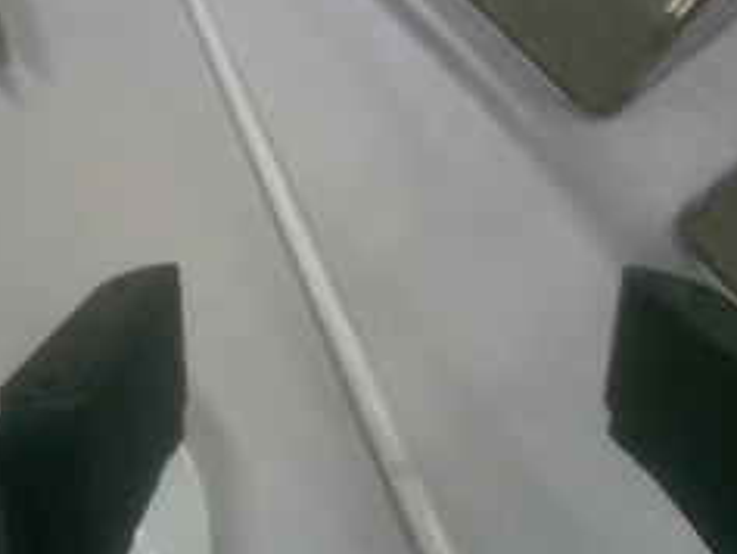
The point at [296, 334] has a depth from the camera of 0.181 meters.
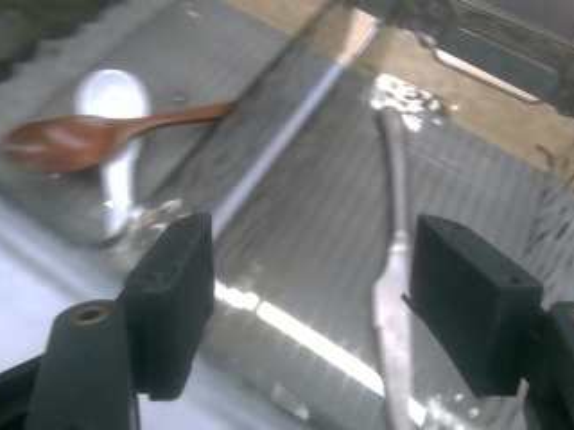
The point at [286, 180] has a depth from the camera of 0.260 meters.
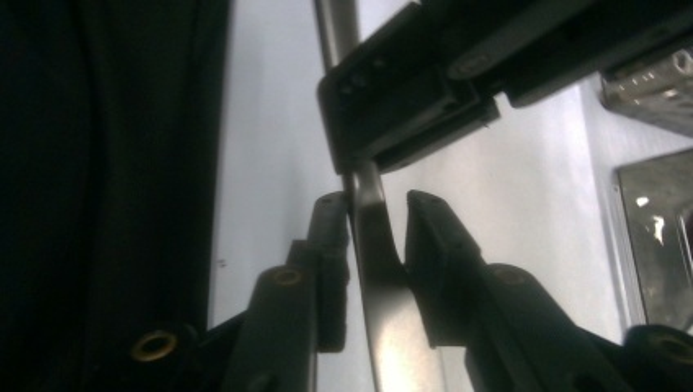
The point at [69, 152] has a depth from the camera of 0.139 meters.
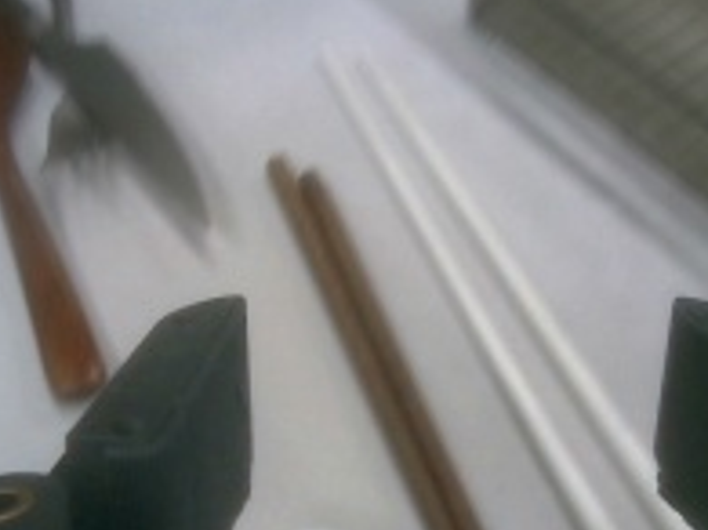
The point at [16, 81] has a depth from the camera of 0.282 meters.
